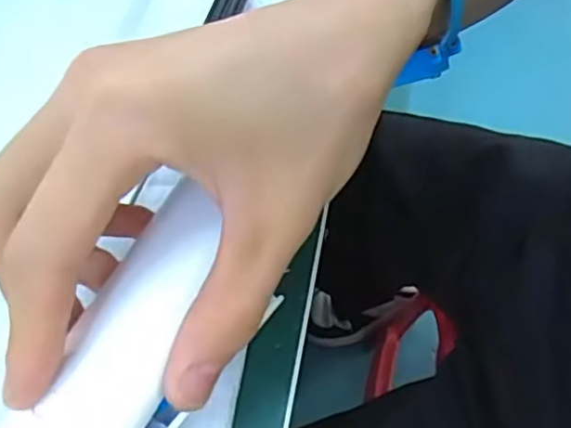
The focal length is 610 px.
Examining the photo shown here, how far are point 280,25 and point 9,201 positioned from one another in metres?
0.086

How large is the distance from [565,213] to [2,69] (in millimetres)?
367

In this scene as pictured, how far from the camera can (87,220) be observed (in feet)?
0.480

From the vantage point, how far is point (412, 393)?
43.8 centimetres

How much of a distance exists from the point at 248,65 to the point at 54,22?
200 mm

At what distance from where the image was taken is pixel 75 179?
0.476ft

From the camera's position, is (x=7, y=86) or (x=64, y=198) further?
(x=7, y=86)

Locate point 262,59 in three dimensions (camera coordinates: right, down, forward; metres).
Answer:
(-0.006, -0.040, 0.156)

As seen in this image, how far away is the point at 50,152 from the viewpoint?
16.3 cm

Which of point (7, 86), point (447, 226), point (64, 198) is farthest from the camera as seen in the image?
point (447, 226)

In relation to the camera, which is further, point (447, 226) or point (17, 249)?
point (447, 226)

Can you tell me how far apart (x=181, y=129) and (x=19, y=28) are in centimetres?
21.1

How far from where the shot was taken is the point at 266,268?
0.544 feet

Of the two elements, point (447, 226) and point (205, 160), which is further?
point (447, 226)

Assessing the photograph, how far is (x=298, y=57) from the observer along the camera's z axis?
0.523ft

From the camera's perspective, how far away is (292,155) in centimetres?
16.0

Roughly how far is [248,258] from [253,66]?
0.051 metres

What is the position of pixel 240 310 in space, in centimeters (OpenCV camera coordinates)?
(-1.2, 2.6, 16.6)

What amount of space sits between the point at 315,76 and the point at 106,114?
55 mm

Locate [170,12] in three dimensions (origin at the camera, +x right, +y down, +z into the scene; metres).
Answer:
(-0.063, -0.111, 0.329)

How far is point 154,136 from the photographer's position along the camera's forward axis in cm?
14.5

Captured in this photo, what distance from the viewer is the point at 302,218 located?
0.544ft

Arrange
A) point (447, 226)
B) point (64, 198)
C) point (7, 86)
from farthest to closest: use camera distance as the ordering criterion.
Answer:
point (447, 226) > point (7, 86) > point (64, 198)
